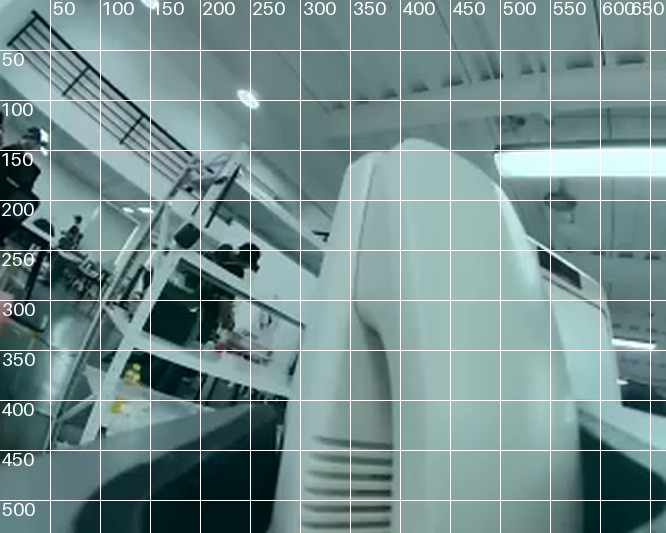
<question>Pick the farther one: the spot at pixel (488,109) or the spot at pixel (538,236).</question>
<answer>the spot at pixel (538,236)</answer>
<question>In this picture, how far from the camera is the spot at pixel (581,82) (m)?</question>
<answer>1.16 metres</answer>
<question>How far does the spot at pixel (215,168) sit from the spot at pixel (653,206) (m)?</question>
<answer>2.75 metres</answer>
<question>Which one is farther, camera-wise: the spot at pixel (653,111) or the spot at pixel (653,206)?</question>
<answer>the spot at pixel (653,206)</answer>
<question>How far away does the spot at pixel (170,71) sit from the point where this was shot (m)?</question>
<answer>6.35 metres</answer>
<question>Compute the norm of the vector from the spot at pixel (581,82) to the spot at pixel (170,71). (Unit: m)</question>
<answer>7.63 metres</answer>
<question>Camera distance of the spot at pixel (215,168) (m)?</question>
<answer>1.66 metres</answer>
